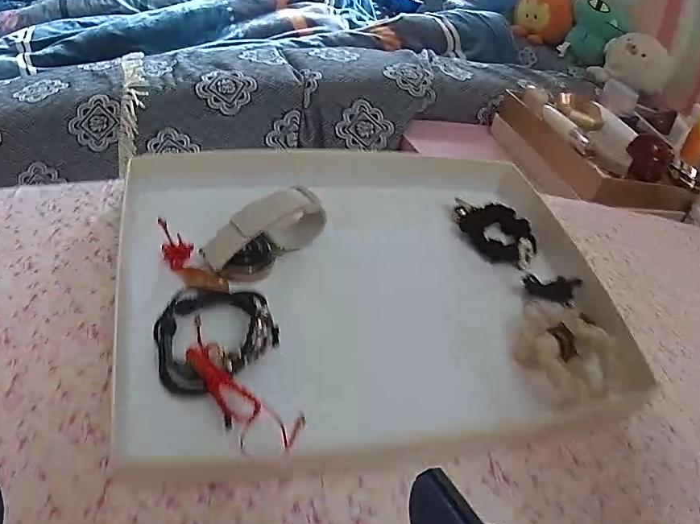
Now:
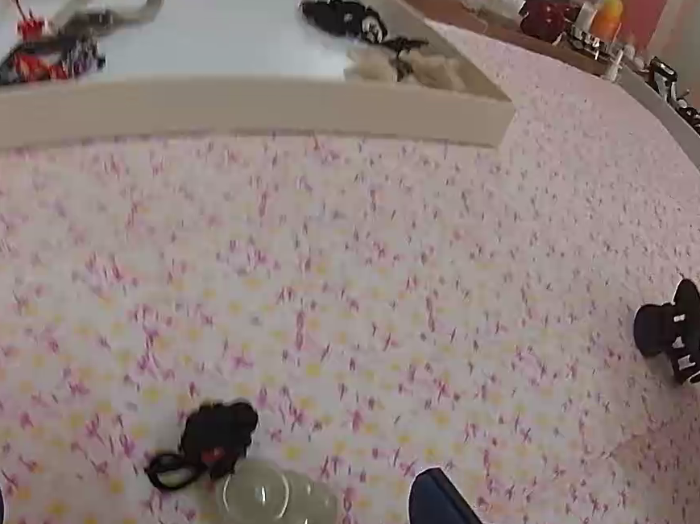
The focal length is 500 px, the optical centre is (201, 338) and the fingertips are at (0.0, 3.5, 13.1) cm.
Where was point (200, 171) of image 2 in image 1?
out of view
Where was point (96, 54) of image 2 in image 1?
[269, 324]
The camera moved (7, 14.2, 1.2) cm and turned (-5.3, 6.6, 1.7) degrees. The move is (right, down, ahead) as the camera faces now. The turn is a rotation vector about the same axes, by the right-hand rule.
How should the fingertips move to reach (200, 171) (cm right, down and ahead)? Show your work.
In image 1: out of view, so can't triangulate
Estimated depth ≈ 21.9 cm
Right of the camera ≈ 0.0 cm
Down from the camera ≈ -7.6 cm
Offset = (right, down, depth) - fingertips = (0.0, -7.6, 21.9) - (0.0, 3.5, 13.1) = (0.0, -11.1, 8.8) cm
Between the fingers? no
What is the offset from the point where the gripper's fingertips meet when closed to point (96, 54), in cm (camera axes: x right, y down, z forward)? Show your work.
In image 1: (269, 324)
Lens distortion: too large to triangulate
Estimated depth ≈ 26.5 cm
Right of the camera ≈ -6.5 cm
Down from the camera ≈ -17.4 cm
Offset = (right, down, depth) - fingertips = (-6.5, -17.4, 26.5) - (0.0, 3.5, 13.1) = (-6.5, -20.9, 13.4) cm
Between the fingers? no
